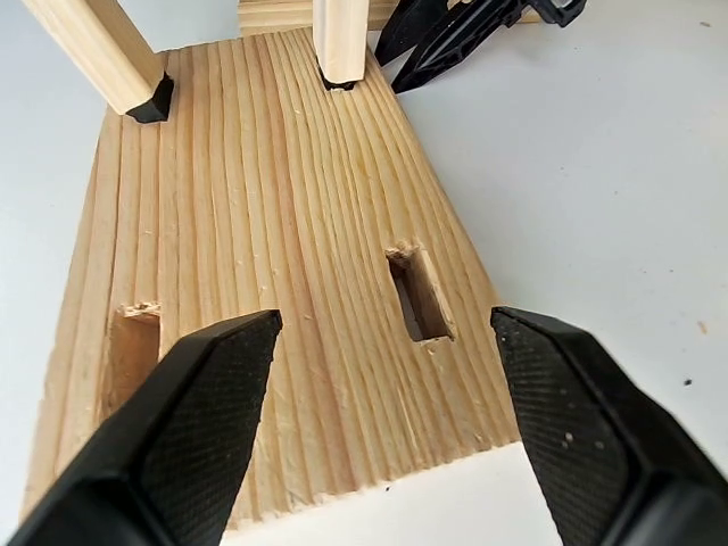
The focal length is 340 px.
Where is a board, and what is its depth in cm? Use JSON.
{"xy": [284, 193], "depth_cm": 14.4}
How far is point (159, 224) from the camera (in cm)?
13.6
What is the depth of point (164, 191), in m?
0.144
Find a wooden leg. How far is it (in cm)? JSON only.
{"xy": [94, 31], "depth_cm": 13.7}
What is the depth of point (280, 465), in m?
0.097
